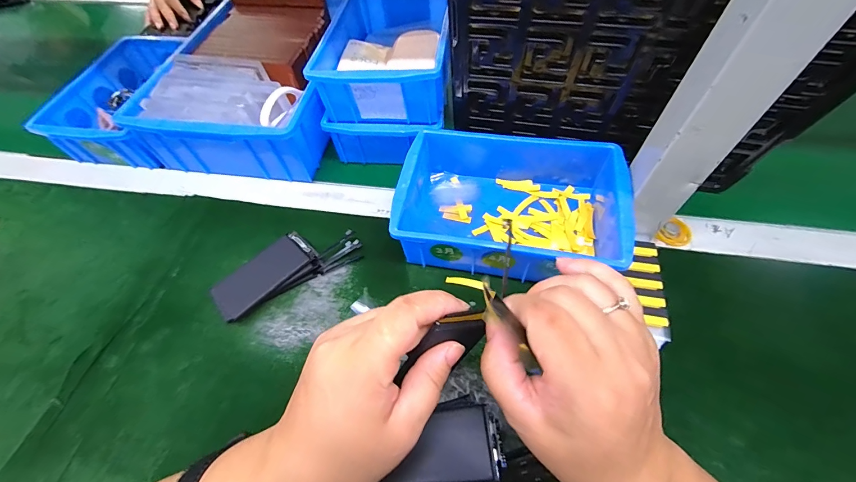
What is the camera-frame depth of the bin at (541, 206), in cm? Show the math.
Edge pixels: (391, 200), (634, 218)
Physical size parallel to the image plane ≈ 23.6 cm
Apparent size = √((634 - 391)² + (218 - 200)²) = 244 px
Focal length ≈ 360 px
Distance = focal length · physical size / apparent size = 360 · 23.6 / 244 = 34.8 cm
